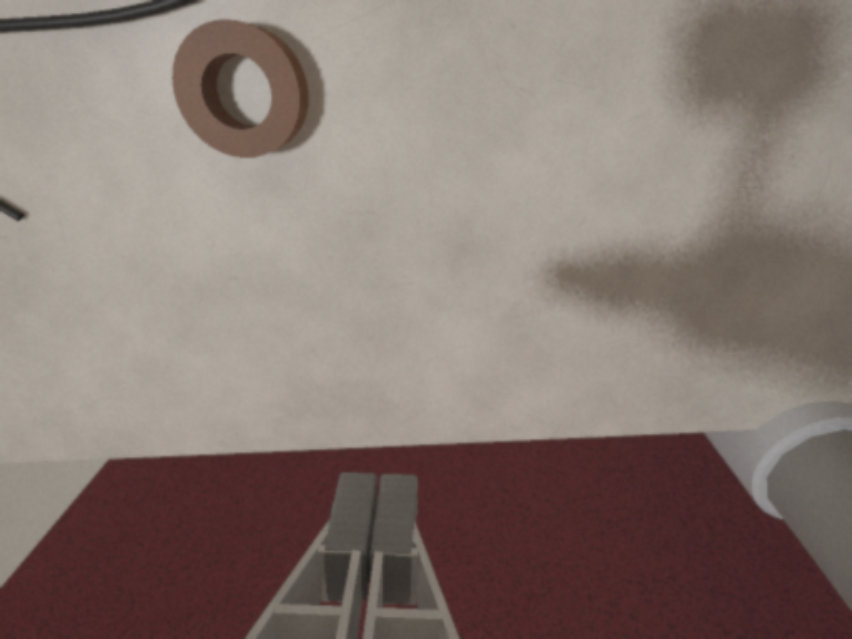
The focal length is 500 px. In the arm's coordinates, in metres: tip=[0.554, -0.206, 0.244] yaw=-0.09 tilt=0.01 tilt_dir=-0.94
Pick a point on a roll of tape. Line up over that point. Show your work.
Roll of tape: pixel (203, 87)
Spot straight below the gripper: (410, 256)
Error right in the image ≈ -0.097 m
Error up in the image ≈ 0.085 m
Image right, in the arm's axes = (cos(yaw), sin(yaw)) = (cos(-0.09), sin(-0.09)) = (0.996, -0.090)
Image up, in the arm's axes = (-sin(yaw), cos(yaw)) = (0.090, 0.996)
Move = error right · image right + error up · image up = -0.097 · (0.996, -0.090) + 0.085 · (0.090, 0.996) = (-0.089, 0.093) m
New position = tip + move = (0.554, -0.206) + (-0.089, 0.093) = (0.465, -0.113) m
Distance to move = √((-0.089)² + 0.093²) = 0.129 m
Already lined up (within 0.02 m)? 0.129 ≥ 0.02, so no
